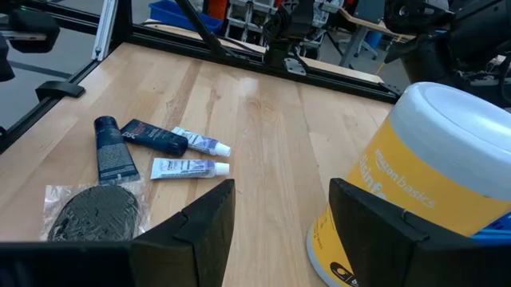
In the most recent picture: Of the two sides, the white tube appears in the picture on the left.
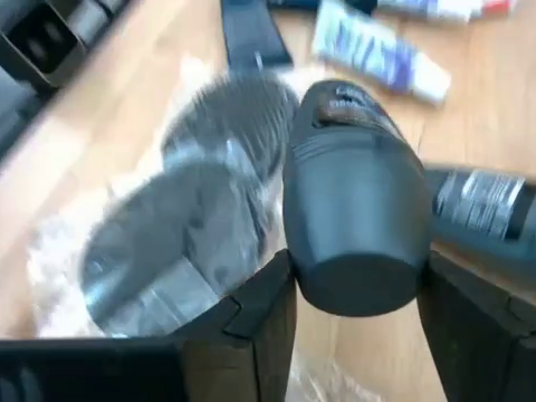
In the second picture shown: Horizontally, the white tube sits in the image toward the right.
